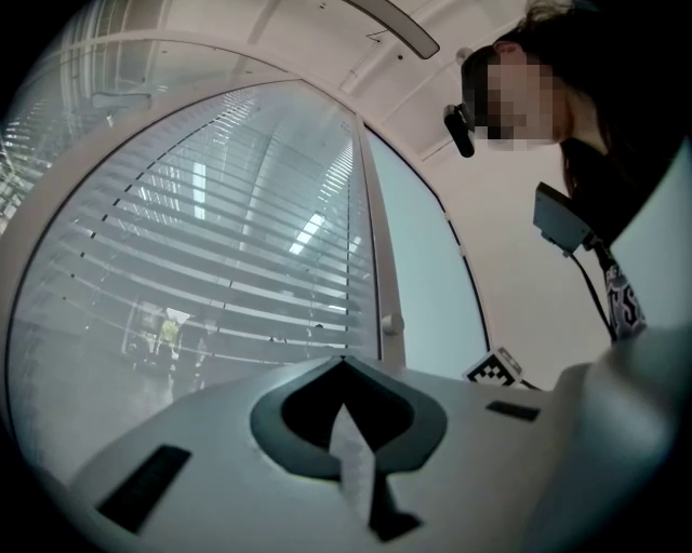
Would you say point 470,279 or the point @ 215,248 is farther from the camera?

point 470,279

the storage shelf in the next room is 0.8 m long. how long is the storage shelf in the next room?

it's 0.8 m long.

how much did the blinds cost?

can't tell from a photo

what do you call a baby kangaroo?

a joey

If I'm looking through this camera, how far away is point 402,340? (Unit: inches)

8.2

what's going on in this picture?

it's a fisheye view of a room with a big window with blinds, a dark-haired person on the right whose face is pixelated, and a pale device in front.

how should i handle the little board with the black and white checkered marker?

hold it by the edges, don't scratch the pattern

